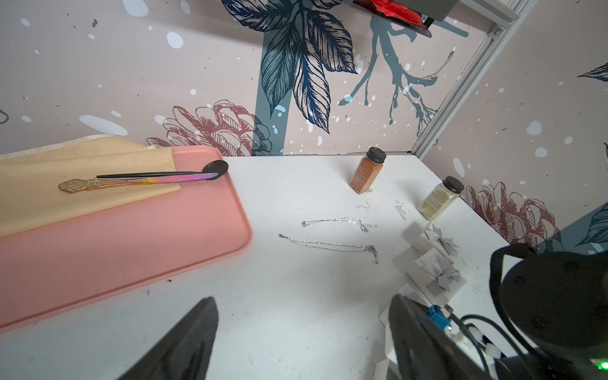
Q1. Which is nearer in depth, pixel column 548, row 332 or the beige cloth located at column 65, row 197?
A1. Pixel column 548, row 332 is closer to the camera.

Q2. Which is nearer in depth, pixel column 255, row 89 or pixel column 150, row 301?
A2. Pixel column 150, row 301 is closer to the camera.

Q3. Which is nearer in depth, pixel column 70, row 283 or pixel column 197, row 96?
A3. Pixel column 70, row 283 is closer to the camera.

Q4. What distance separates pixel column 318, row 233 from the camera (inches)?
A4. Approximately 16.3 inches.

